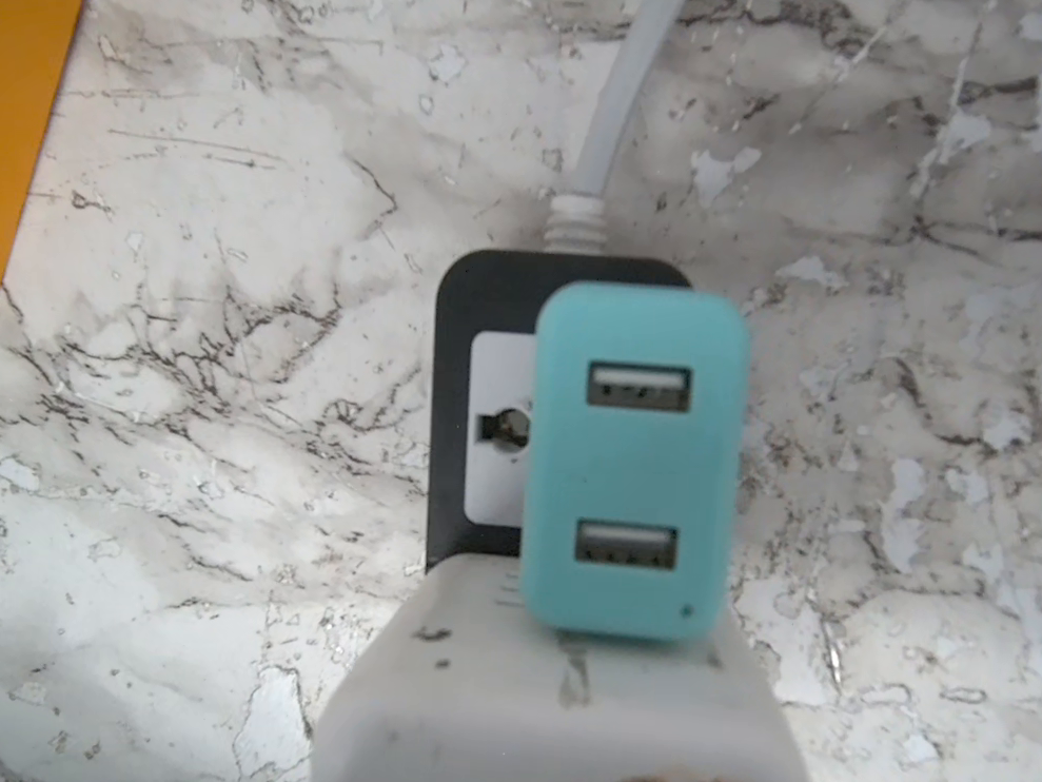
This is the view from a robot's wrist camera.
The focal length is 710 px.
- width across the teal plug: 25 mm
